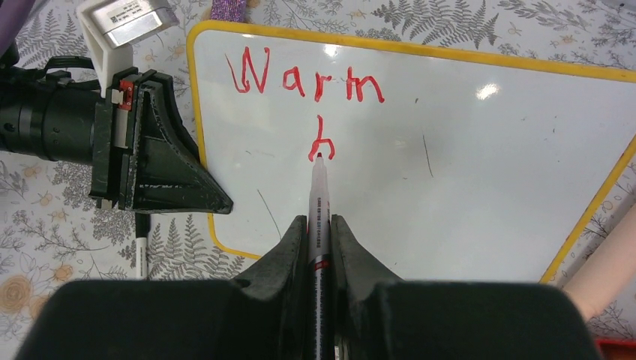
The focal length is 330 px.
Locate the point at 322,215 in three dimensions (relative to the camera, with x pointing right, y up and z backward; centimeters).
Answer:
(0.0, -1.2, -12.6)

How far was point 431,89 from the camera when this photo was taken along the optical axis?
209mm

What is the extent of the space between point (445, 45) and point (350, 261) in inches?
15.35

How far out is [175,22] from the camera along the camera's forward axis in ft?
0.702

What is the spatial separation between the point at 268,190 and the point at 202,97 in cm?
9.0

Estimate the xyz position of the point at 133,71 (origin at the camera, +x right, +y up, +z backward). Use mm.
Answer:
(-142, 85, -243)

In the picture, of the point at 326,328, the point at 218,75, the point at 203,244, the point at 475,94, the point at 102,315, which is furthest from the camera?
the point at 203,244

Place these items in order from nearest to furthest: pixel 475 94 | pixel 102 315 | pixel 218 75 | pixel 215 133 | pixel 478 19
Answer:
pixel 102 315 < pixel 475 94 < pixel 218 75 < pixel 215 133 < pixel 478 19

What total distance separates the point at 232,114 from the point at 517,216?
0.228 meters

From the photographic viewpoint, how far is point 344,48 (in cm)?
20.6

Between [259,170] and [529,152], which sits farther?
[259,170]

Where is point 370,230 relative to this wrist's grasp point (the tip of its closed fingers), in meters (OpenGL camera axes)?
(0.042, -0.021, -0.125)

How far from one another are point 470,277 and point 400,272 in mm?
59

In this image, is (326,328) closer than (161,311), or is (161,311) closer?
(161,311)

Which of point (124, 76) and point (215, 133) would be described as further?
point (215, 133)

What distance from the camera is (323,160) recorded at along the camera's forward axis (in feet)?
0.822

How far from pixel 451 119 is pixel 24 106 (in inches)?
11.11

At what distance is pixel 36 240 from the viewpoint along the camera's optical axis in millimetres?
366

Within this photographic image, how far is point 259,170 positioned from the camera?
0.877 ft

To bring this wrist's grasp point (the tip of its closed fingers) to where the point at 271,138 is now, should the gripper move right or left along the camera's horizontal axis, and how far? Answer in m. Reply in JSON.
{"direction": "left", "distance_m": 0.037}

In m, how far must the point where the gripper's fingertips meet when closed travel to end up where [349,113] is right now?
0.106

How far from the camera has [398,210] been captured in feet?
0.852

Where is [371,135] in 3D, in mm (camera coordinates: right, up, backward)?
(36, 35, -233)

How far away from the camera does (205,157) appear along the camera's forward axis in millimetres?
271

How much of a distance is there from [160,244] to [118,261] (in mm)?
49

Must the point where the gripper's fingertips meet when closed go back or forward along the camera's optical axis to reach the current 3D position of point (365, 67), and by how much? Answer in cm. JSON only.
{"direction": "forward", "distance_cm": 6.0}

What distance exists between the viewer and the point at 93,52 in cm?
19.7
